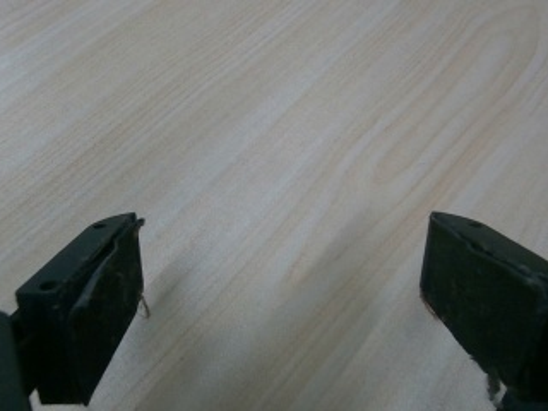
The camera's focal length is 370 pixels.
Input: I want to know how far the surface at <178, 69> is from the camera. (in m) Round it. Number only.
Output: 0.15
Input: If you measured from the camera, would the surface at <240, 194> or the surface at <440, 19> be closer?
Output: surface at <240, 194>
Input: camera to the surface at <476, 184> distance pls
(in m) Round it. Number only.
Output: 0.14
